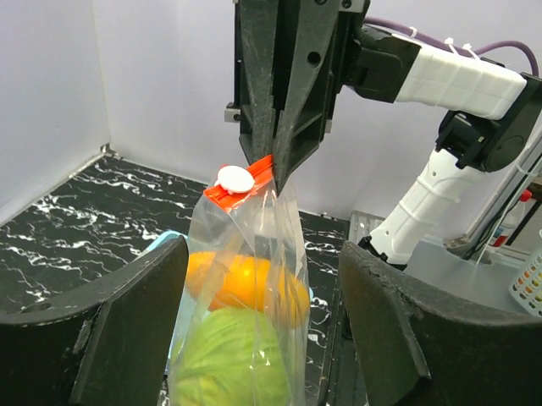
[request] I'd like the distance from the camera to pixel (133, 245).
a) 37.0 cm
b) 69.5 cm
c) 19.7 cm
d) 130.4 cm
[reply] b) 69.5 cm
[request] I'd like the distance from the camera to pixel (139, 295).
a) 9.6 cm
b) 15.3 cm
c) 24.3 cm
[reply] a) 9.6 cm
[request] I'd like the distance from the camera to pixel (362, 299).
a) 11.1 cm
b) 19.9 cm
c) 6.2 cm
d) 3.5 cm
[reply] a) 11.1 cm
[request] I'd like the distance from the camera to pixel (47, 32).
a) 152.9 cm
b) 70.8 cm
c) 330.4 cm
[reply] b) 70.8 cm
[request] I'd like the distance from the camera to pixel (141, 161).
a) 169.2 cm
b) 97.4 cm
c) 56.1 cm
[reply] b) 97.4 cm
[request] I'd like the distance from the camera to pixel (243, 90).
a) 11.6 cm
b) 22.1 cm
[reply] b) 22.1 cm
